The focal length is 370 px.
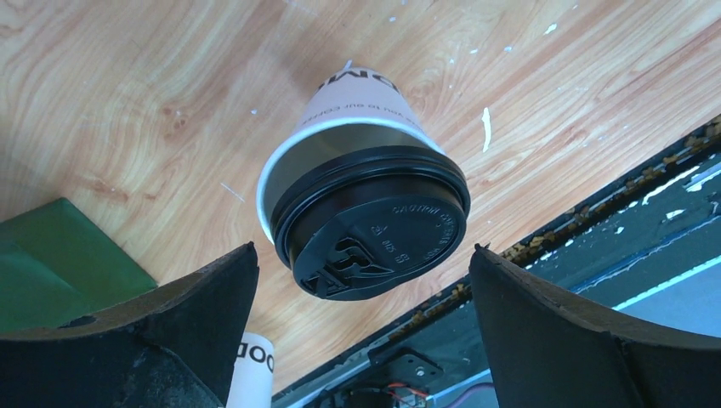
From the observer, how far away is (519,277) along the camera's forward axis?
107 millimetres

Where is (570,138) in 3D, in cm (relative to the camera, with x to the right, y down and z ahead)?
(14.8, -5.0, 26.6)

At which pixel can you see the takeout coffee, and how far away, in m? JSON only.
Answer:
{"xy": [367, 212], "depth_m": 0.134}

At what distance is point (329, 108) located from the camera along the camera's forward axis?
15.4 cm

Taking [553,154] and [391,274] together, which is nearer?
[391,274]

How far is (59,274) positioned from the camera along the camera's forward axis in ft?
0.858

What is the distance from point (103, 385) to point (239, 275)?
2.54 inches

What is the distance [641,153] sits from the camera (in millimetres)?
274

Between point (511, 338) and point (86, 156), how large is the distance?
0.993 feet

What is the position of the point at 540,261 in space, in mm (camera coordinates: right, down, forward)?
(162, 50, 342)

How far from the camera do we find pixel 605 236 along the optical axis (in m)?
0.326

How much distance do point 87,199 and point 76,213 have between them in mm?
16

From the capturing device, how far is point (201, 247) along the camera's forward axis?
0.321m

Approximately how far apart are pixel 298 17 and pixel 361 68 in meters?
0.047

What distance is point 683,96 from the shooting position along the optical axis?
0.248 m

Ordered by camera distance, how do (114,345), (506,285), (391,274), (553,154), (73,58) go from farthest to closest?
(553,154), (73,58), (391,274), (506,285), (114,345)

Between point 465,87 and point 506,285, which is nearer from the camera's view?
point 506,285

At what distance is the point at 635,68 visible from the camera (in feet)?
0.774
